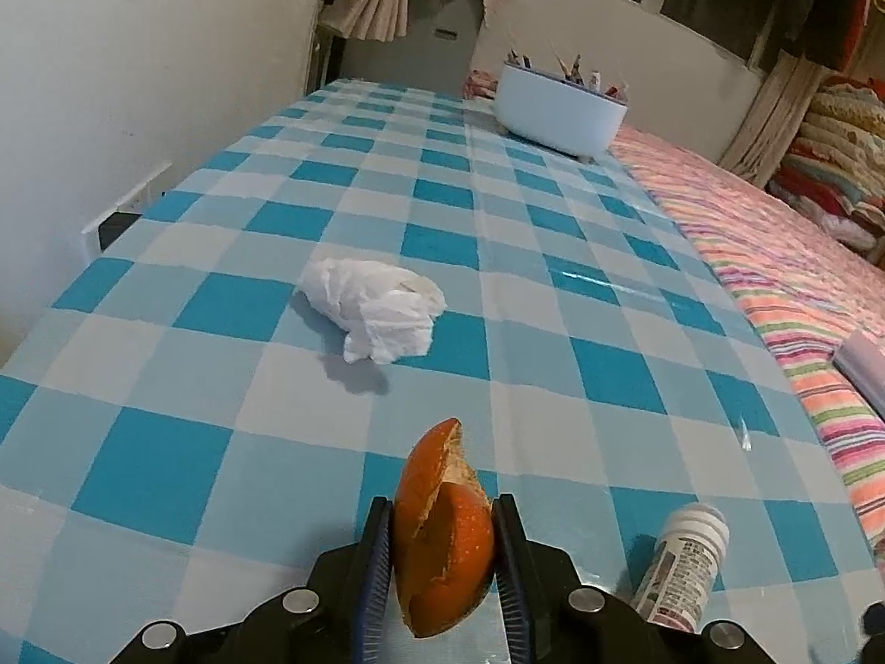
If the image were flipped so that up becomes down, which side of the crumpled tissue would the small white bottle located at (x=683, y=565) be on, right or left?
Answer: Right
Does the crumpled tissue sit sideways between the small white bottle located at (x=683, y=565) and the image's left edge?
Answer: Yes
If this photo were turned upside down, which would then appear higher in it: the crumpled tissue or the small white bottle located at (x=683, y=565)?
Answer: The small white bottle
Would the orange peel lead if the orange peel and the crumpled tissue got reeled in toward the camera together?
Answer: Yes
